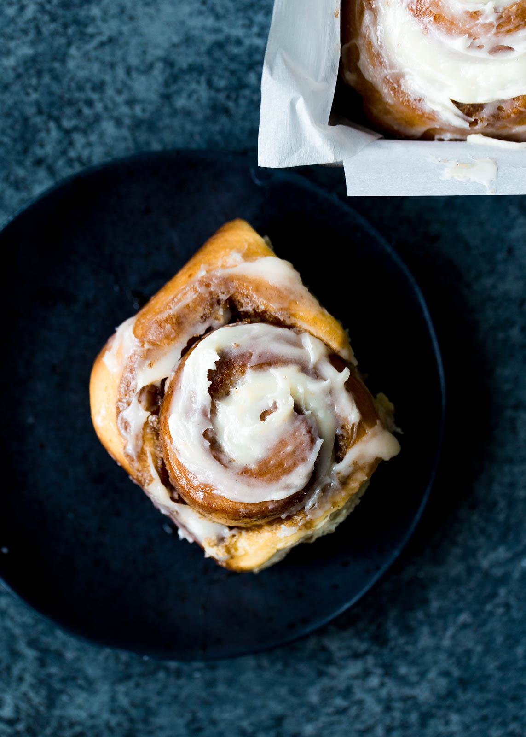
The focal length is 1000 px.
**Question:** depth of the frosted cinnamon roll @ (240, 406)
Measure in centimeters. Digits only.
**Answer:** 27.7

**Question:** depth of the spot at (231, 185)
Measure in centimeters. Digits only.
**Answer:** 33.6

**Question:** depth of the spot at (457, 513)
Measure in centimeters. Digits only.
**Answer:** 36.7

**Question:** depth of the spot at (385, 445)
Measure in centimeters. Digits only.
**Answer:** 29.6

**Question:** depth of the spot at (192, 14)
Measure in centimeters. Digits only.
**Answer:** 35.0

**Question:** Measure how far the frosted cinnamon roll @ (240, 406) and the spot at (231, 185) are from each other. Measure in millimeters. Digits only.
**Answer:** 94

